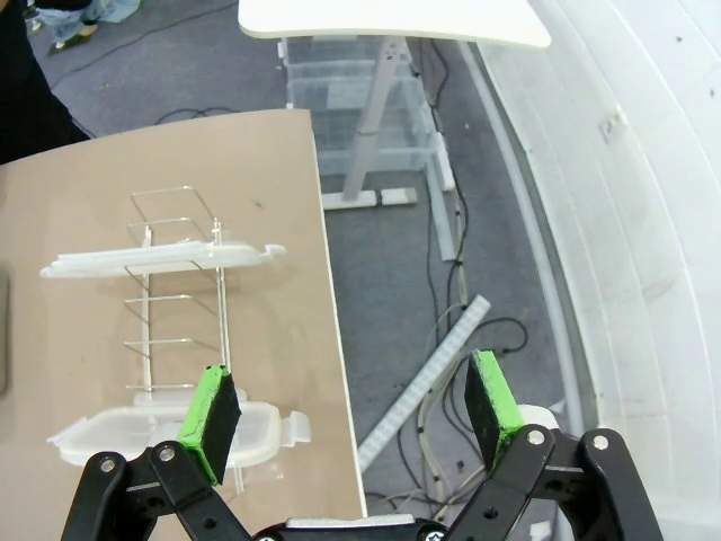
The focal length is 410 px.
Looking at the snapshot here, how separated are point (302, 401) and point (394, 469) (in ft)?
3.249

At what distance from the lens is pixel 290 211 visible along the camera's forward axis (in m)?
0.506

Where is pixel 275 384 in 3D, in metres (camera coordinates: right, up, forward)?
(-0.097, -0.115, 0.425)

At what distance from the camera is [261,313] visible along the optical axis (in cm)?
45.1

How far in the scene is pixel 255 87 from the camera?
1643mm

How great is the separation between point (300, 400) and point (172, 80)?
1.738 meters

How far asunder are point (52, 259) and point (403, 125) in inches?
54.77

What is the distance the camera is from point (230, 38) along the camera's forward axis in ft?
5.687

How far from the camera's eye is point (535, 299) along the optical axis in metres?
1.532

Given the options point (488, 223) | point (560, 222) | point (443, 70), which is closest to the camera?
point (560, 222)

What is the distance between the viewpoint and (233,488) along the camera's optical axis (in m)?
0.374

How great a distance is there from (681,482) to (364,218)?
1.456 m

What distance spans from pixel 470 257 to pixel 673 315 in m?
0.790

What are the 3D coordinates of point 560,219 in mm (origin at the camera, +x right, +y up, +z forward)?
(740, 223, 1422)

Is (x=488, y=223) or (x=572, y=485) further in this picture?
(x=488, y=223)

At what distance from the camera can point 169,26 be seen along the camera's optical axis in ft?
5.558

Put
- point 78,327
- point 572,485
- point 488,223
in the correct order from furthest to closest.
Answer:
point 488,223 > point 78,327 > point 572,485

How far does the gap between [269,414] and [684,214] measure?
1.147m

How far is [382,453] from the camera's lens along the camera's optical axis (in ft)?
4.169

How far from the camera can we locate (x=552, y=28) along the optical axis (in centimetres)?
122.0

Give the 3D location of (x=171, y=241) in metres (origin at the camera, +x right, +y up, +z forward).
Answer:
(-0.234, 0.044, 0.457)

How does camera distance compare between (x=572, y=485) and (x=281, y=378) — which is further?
(x=281, y=378)
